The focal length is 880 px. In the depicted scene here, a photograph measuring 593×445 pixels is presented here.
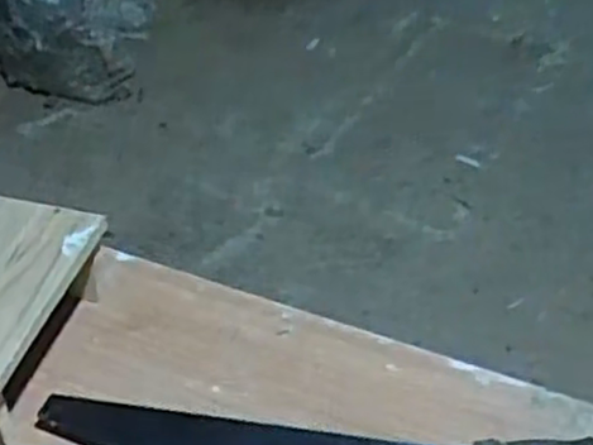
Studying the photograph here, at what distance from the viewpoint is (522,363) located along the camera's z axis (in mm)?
1874

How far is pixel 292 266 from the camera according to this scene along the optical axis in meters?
2.073

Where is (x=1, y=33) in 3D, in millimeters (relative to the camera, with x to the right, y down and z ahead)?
(-842, -539, 2443)

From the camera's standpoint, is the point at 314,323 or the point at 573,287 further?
the point at 573,287

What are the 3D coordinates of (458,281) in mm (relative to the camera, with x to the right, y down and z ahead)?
(375, 135, 2060)

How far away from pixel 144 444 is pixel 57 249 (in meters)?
0.203

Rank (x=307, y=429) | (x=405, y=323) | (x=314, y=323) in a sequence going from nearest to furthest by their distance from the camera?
(x=307, y=429)
(x=314, y=323)
(x=405, y=323)

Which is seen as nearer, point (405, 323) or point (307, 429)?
point (307, 429)

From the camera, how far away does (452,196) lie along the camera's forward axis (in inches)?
91.04

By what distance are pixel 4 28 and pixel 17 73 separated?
14.4 centimetres

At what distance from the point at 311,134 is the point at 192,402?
5.799 feet

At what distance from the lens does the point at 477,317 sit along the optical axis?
77.55 inches

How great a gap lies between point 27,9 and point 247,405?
1.907 metres

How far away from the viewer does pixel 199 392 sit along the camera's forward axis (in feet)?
2.780

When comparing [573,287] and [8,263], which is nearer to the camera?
[8,263]

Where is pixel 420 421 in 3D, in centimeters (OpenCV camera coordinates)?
(11.5, 18.5, 83.3)

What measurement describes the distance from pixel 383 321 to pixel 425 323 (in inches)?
3.59

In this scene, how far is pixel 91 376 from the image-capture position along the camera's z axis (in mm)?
852

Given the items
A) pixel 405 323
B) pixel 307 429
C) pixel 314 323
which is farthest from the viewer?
pixel 405 323

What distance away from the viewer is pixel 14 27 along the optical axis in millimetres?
2442

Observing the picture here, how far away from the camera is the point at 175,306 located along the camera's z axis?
3.081 ft

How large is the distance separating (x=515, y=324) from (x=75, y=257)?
131.7 cm

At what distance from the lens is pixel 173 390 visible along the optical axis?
84.3 cm
